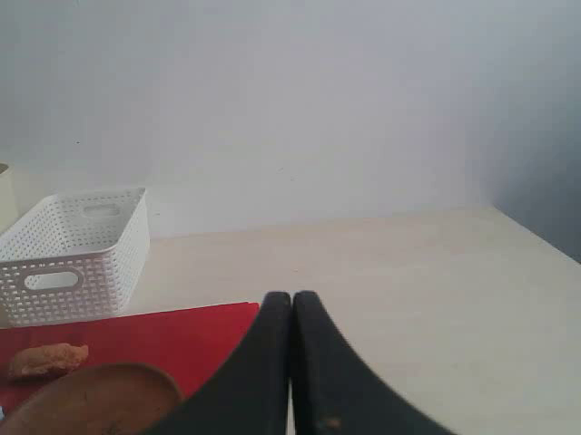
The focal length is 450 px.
Which is nearest the camera out of point (x=398, y=216) and point (x=561, y=402)?
Answer:
Should be point (x=561, y=402).
What is the depth value of point (x=178, y=292)?
Answer:
Its depth is about 55.9 centimetres.
Tell me if point (x=477, y=101) is farther away than point (x=45, y=373). Write 1 for yes and 0 for no.
Answer:
1
